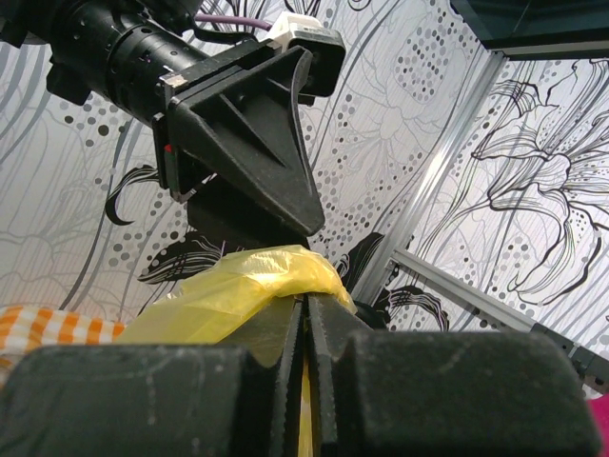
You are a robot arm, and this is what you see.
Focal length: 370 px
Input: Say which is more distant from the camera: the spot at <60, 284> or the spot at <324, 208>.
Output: The spot at <324, 208>.
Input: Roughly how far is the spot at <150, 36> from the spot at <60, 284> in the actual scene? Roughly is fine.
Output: 541 mm.
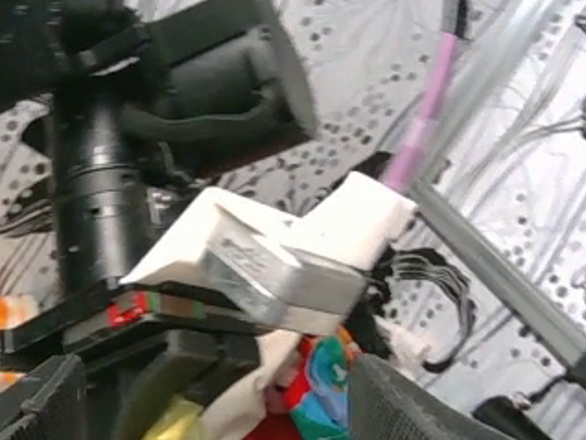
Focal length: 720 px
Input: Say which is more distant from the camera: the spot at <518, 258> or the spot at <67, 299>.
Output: The spot at <518, 258>.
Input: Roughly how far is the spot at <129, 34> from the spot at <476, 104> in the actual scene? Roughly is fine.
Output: 746 mm.
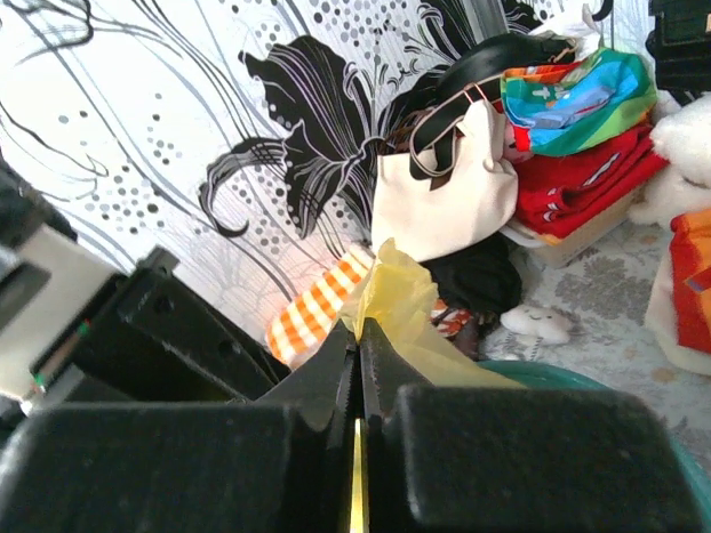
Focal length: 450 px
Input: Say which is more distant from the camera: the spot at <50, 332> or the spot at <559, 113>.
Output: The spot at <559, 113>.
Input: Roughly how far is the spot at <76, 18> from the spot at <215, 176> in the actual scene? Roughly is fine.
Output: 261 mm.
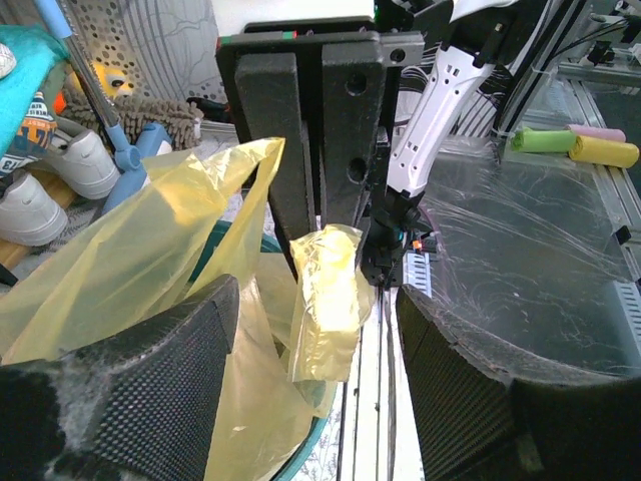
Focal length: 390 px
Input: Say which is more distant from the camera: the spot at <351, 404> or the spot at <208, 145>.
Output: The spot at <208, 145>.
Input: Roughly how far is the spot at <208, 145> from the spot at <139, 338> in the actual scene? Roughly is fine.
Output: 775 mm.
